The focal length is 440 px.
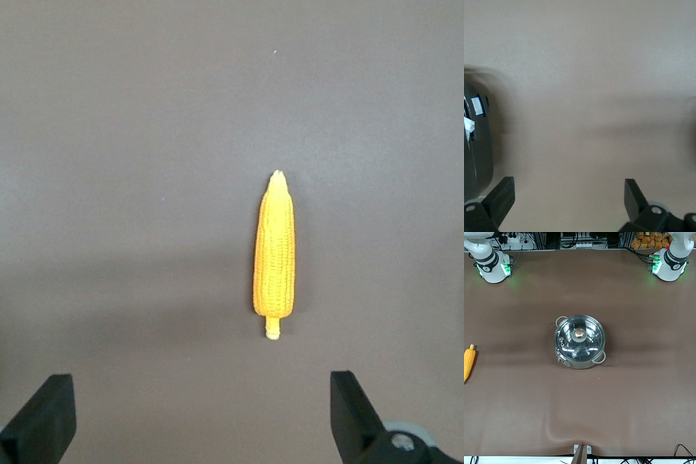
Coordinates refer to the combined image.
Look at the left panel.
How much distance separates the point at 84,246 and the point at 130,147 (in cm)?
14.2

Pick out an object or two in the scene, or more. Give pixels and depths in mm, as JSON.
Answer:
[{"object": "corn", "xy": [275, 246], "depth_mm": 524}]

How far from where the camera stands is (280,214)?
0.525 meters

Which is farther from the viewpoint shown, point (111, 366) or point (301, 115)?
point (111, 366)

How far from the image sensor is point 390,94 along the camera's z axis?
539 millimetres

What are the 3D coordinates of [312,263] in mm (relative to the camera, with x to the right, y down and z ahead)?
(104, 41, 563)

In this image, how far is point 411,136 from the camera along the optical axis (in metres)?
0.542

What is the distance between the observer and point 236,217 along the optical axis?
0.563 metres

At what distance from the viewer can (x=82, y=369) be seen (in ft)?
1.925

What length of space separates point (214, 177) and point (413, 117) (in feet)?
0.859

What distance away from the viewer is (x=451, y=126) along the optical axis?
0.539 metres

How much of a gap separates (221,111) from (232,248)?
176mm

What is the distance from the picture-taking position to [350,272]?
56.1 centimetres

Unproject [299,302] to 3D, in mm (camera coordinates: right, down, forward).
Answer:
(87, 91, 568)

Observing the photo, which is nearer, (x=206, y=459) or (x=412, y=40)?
(x=412, y=40)

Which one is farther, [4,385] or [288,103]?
[4,385]

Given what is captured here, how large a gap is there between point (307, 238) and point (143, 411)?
1.043ft

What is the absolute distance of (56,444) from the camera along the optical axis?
137mm
